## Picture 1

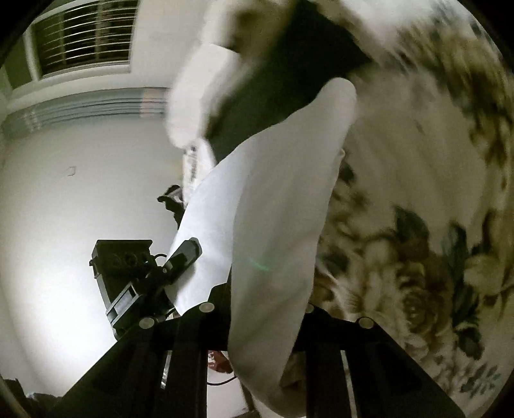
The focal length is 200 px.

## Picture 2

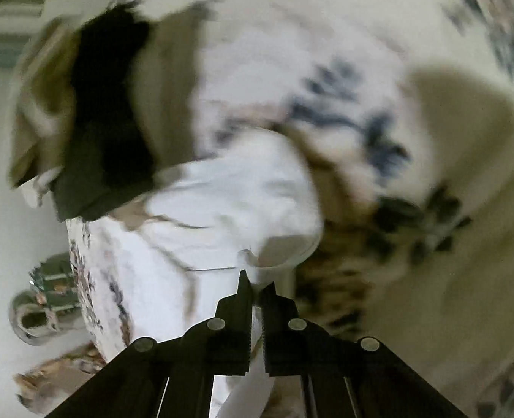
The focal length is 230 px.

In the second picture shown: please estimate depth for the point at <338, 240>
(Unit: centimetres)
14.7
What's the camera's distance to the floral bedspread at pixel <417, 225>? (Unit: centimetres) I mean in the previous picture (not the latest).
16.5
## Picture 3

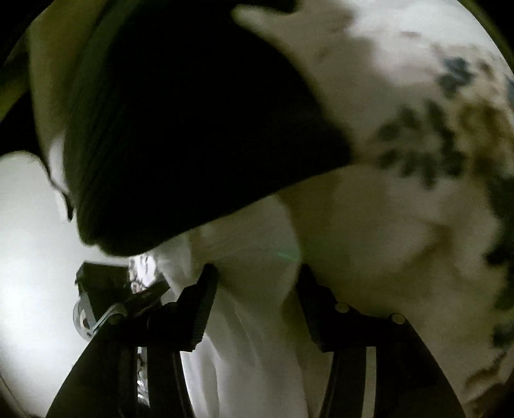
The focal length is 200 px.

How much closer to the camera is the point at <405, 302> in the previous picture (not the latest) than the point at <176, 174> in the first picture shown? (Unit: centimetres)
198.8
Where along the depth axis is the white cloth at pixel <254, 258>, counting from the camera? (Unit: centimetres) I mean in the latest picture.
11.0
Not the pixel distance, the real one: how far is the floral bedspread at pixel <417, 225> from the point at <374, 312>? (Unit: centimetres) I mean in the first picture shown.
12.2
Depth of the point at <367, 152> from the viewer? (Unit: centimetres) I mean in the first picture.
21.3
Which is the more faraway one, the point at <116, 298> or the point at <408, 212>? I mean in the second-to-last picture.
point at <116, 298>
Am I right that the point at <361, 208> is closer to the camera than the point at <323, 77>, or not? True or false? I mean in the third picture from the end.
false
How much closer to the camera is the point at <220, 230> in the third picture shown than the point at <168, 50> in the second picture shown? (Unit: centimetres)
9.0
